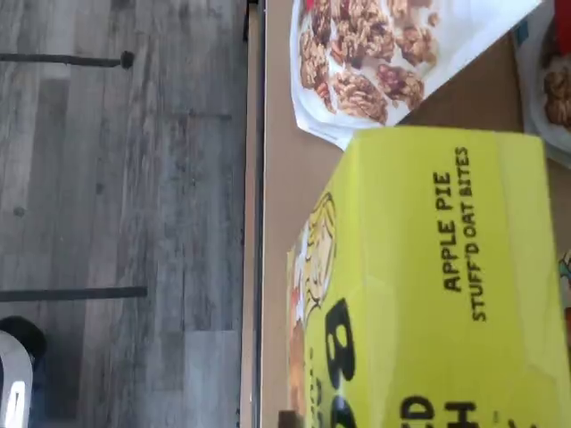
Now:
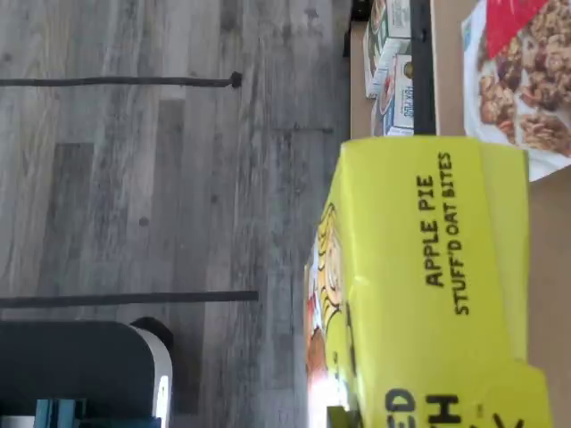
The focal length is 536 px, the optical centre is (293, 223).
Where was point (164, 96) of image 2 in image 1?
[46, 75]
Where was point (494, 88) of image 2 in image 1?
[310, 45]
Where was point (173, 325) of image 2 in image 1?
[49, 325]
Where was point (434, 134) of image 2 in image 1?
[263, 102]
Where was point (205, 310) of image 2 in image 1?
[86, 308]
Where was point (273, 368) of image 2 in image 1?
[161, 368]
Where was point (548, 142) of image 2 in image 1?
[362, 107]
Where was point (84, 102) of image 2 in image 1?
out of view
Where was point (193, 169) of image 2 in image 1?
[76, 155]
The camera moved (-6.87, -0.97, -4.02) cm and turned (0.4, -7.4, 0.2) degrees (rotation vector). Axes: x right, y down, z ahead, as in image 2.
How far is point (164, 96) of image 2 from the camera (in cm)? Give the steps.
Same point in image 1: (46, 75)
Lens distortion: small
With the camera's turn undone = (46, 75) rotated by (-0.4, 7.4, -0.2) degrees = (126, 87)
Parallax in x = 126 − 164 = -38 px
Pixels from centre = 126 − 293 = -167 px
Depth = (focal length × move right − pixels from centre × move ahead) ÷ parallax = (536 × (-6.87) − (-167) × (-4.02)) ÷ (-38) = (-3682.32 − 671.34) ÷ (-38) = -4353.66 ÷ (-38) = 114.6 cm
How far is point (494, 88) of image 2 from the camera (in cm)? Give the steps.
Same point in image 1: (310, 45)
Lens distortion: small
With the camera's turn undone = (310, 45) rotated by (-0.4, 7.4, -0.2) degrees = (379, 47)
Parallax in x = 379 − 494 = -115 px
Pixels from centre = 379 − 293 = 86 px
Depth = (focal length × move right − pixels from centre × move ahead) ÷ parallax = (536 × (-6.87) − 86 × (-4.02)) ÷ (-115) = (-3682.32 − (-345.72)) ÷ (-115) = -3336.6 ÷ (-115) = 29.0 cm
